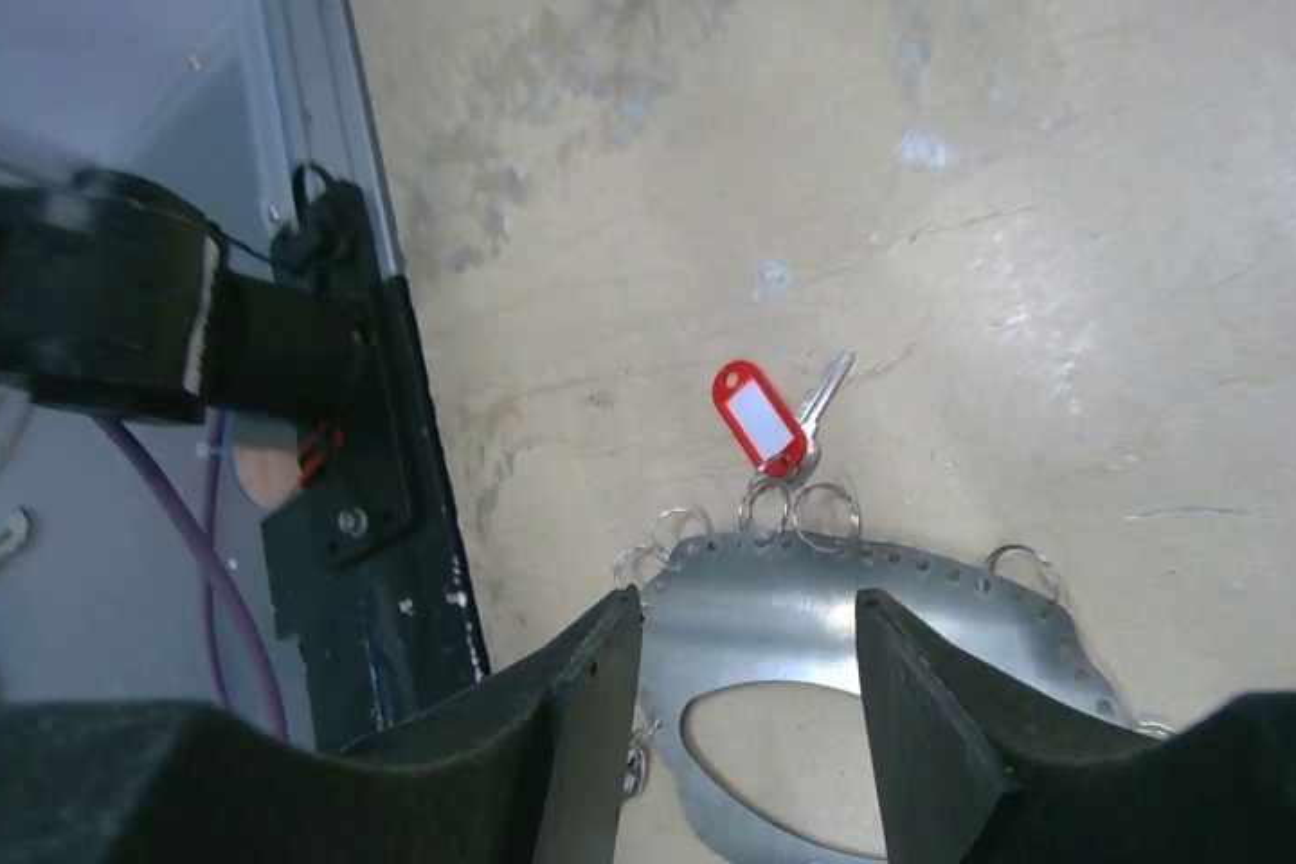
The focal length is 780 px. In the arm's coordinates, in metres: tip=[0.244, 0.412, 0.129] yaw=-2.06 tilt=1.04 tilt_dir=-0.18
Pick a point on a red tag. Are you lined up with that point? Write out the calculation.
Red tag: pixel (762, 422)
Where the gripper would land if lowered straight down: (915, 572)
Error right in the picture ≈ -0.054 m
Error up in the picture ≈ 0.053 m
Picture right, in the arm's axes = (cos(yaw), sin(yaw)) = (cos(-2.06), sin(-2.06)) = (-0.470, -0.883)
Picture up, in the arm's axes = (-sin(yaw), cos(yaw)) = (0.883, -0.470)
Move = error right × picture right + error up × picture up = -0.054 × (-0.470, -0.883) + 0.053 × (0.883, -0.470) = (0.072, 0.023) m
Target = tip + move = (0.244, 0.412) + (0.072, 0.023) = (0.316, 0.435) m
Distance to move = √(0.072² + 0.023²) = 0.076 m
Lined up (within 0.02 m)? 0.076 ≥ 0.02, so no
